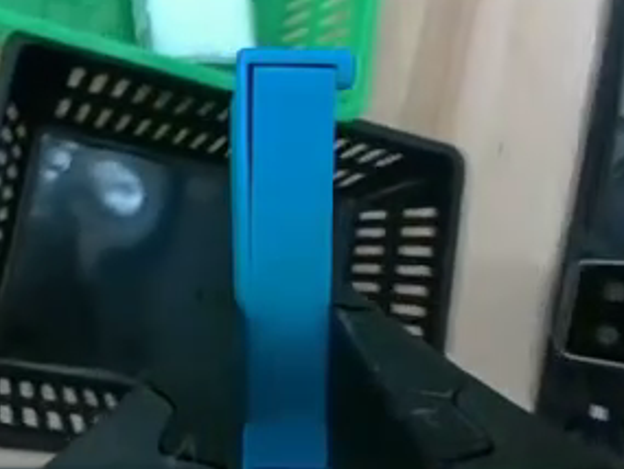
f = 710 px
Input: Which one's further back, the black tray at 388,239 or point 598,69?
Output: point 598,69
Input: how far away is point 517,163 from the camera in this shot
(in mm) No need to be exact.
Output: ~330 mm
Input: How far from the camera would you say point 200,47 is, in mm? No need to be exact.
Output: ~232 mm
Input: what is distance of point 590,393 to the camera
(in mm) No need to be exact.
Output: ~313 mm
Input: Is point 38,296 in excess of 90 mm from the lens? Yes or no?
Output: yes
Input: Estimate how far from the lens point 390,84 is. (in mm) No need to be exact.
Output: ~302 mm
